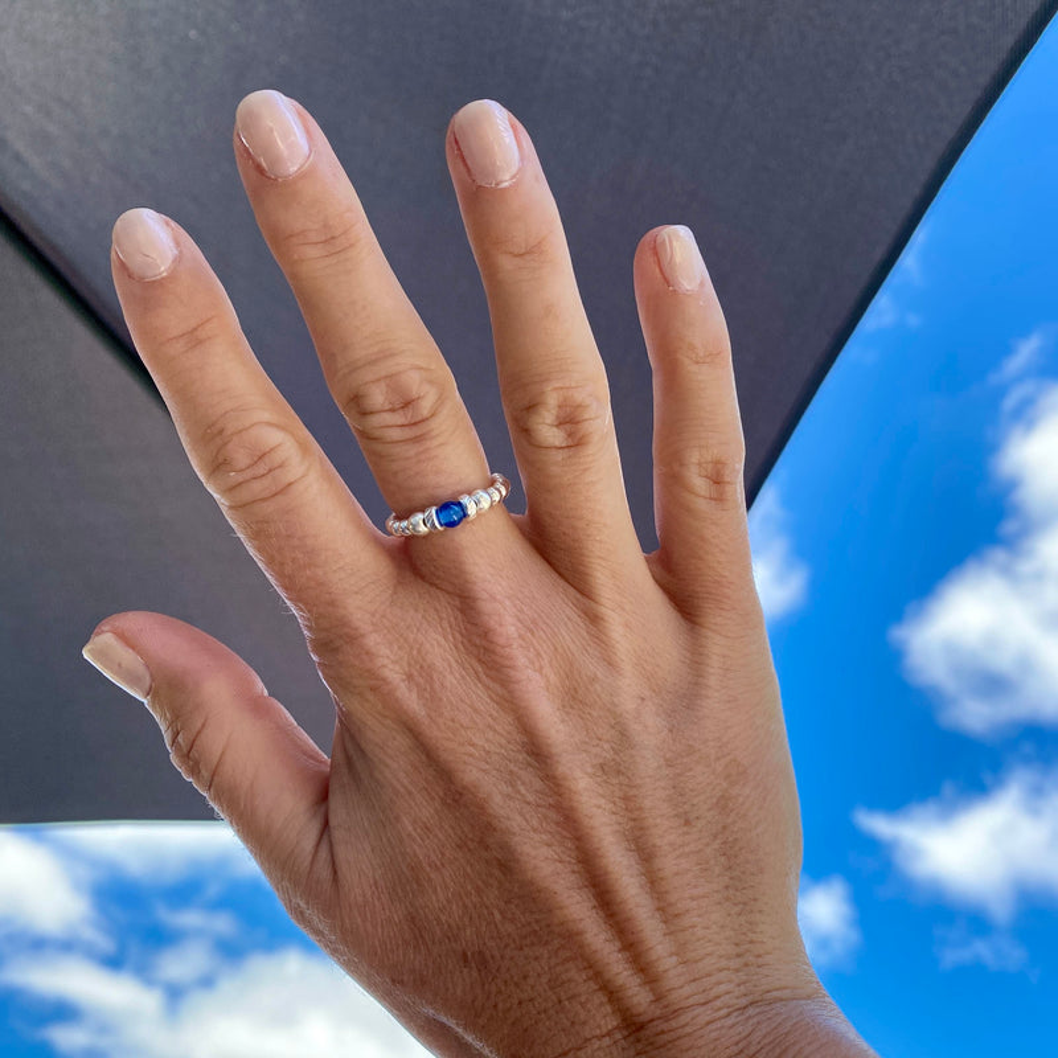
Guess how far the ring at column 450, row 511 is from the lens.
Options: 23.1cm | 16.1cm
23.1cm
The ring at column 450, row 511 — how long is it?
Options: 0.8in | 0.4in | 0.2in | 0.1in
0.8in
